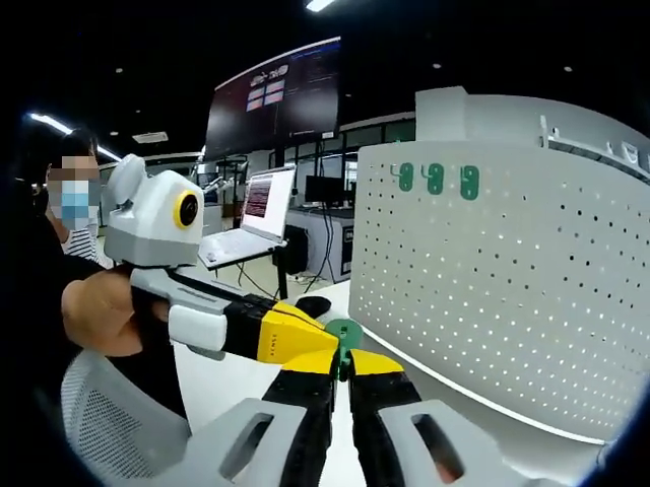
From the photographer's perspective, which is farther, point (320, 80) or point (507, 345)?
point (320, 80)

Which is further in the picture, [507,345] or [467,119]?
[467,119]

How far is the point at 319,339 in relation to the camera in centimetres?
11.3

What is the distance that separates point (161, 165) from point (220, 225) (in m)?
2.710

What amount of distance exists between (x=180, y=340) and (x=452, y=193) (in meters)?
0.315

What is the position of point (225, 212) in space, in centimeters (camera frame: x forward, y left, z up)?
(407.2, 236.2, 76.8)

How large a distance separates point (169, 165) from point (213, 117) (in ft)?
16.952

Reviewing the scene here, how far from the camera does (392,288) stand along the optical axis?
0.362m

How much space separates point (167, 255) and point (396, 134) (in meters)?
4.035

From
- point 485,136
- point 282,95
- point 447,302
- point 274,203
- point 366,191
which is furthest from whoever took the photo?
point 485,136

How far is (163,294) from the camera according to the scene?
83mm

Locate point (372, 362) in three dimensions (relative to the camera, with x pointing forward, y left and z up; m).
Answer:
(0.090, -0.016, -0.054)

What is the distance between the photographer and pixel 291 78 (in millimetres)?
480

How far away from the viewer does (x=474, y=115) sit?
77.48 inches

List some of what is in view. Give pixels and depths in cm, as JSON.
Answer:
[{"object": "green hook", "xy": [343, 340], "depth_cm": 12.7}]

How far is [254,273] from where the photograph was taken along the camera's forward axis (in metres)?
2.601

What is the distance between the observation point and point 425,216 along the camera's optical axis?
0.961 feet

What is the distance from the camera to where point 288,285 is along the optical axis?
2.233 metres
